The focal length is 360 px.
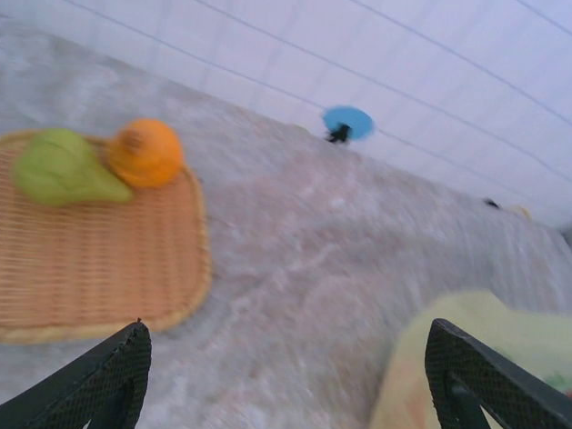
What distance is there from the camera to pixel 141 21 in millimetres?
447

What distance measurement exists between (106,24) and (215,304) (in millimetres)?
381

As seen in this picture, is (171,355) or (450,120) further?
(450,120)

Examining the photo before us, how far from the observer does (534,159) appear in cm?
64.6

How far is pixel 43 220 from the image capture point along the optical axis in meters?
0.30

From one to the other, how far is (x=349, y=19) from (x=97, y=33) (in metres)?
0.33

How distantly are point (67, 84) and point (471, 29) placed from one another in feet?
1.65

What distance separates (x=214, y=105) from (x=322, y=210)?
21.1cm

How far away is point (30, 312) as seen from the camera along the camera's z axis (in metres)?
0.26

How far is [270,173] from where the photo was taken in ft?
1.56

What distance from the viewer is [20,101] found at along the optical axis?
368 mm

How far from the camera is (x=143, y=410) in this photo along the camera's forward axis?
27.0 cm

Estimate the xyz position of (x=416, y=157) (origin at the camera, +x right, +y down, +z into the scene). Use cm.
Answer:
(23.6, -10.2, 64.2)

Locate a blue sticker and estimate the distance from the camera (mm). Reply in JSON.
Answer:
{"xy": [347, 123], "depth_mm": 579}

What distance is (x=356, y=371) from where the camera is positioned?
1.219ft

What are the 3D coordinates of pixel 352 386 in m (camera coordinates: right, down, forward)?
(0.068, 0.175, 0.359)

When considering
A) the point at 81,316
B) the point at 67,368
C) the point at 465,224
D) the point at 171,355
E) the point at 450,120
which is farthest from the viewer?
the point at 465,224

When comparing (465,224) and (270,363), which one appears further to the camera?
(465,224)
